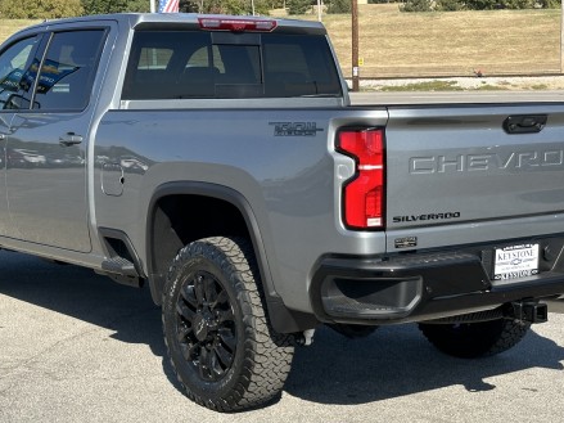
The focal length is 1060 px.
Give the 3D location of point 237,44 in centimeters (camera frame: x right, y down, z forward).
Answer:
(-28, -104, 658)

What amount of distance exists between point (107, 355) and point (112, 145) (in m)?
1.39

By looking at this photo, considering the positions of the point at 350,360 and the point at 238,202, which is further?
the point at 350,360

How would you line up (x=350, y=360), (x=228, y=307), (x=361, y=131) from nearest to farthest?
(x=361, y=131), (x=228, y=307), (x=350, y=360)

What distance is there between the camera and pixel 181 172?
5.32m

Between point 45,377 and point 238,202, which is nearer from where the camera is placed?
point 238,202

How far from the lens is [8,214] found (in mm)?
6925

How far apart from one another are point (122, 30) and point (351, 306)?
246cm

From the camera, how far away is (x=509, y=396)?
18.3 feet

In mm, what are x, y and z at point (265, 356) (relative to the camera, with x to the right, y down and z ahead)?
(-79, 686, 5007)

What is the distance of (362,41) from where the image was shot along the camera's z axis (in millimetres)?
77488

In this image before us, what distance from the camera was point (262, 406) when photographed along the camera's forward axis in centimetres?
535

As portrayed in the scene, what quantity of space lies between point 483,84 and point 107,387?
44.2m

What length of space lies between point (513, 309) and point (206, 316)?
1498 millimetres

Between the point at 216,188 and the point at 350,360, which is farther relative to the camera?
the point at 350,360

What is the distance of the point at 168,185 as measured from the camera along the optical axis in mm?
5383

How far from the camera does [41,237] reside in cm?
664

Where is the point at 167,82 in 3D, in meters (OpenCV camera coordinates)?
(-0.67, -0.75, 6.20)

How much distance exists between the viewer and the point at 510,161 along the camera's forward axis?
15.9 ft

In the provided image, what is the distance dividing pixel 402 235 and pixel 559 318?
10.8ft

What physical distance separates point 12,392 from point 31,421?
527 mm

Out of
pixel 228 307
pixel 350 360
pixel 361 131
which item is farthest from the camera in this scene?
pixel 350 360

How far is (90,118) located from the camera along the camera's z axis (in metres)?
6.02
